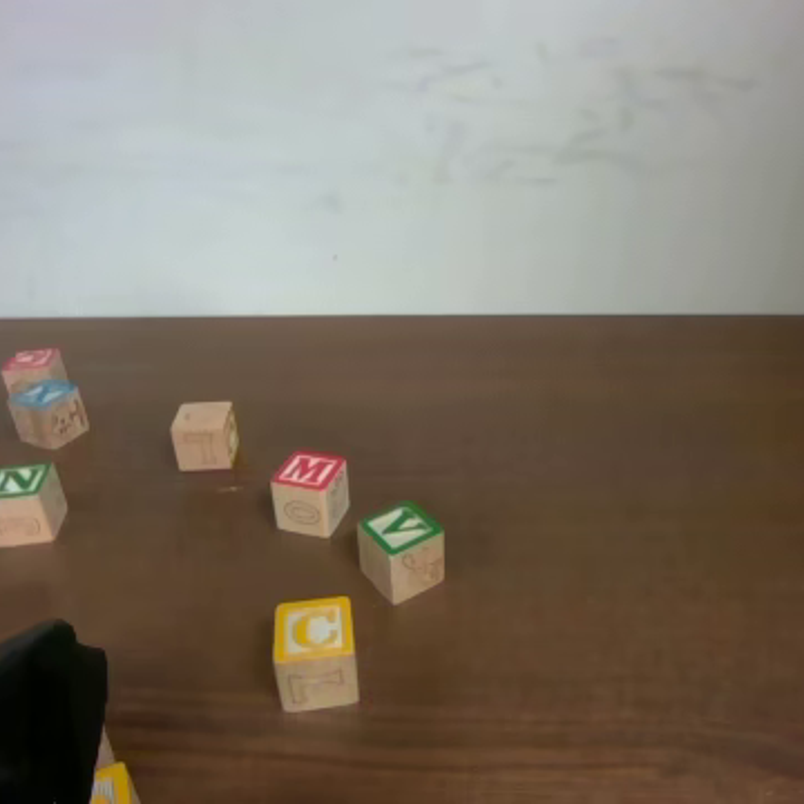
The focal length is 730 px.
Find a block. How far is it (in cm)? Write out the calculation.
Position in the image: (318, 682)
Opposite edges: (308, 602), (320, 707)
Span in pixels = √((320 - 308)² + (707 - 602)²) = 106 px
Real span ≈ 4.0 cm
Distance = focal length × real span / span in pixels = 730 × 4.0 / 106 = 27.5 cm
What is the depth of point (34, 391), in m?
0.450
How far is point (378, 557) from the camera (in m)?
0.330
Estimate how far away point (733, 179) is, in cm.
56.8
